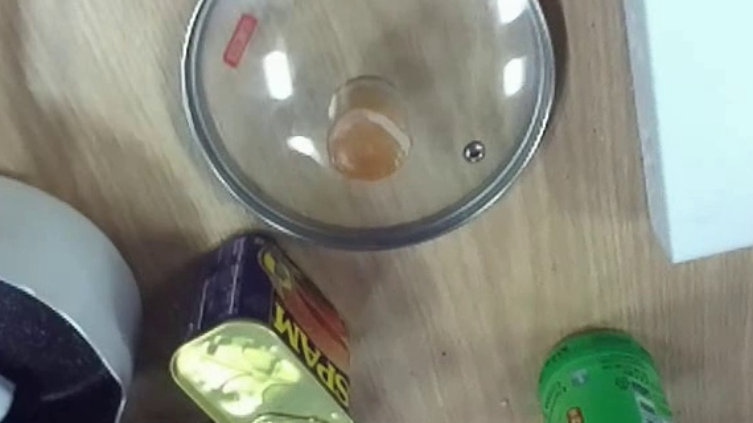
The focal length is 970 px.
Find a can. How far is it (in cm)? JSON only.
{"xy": [260, 362], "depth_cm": 44.1}
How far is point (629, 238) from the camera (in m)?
0.49
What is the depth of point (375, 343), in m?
0.54
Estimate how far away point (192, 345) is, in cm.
43.5
